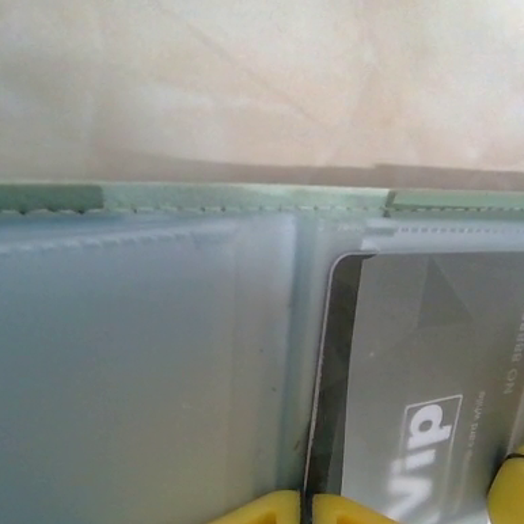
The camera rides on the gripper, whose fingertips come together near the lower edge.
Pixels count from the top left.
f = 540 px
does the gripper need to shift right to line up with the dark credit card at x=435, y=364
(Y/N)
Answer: Y
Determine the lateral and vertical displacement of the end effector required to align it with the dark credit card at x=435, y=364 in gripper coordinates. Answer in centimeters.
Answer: The sideways and vertical offset from the gripper's axis to the dark credit card at x=435, y=364 is 2.3cm to the right and 2.2cm up.
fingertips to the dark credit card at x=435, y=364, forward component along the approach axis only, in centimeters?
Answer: Counting only the direction the gripper points, the dark credit card at x=435, y=364 is ahead of the jaw tips by 1.7cm.
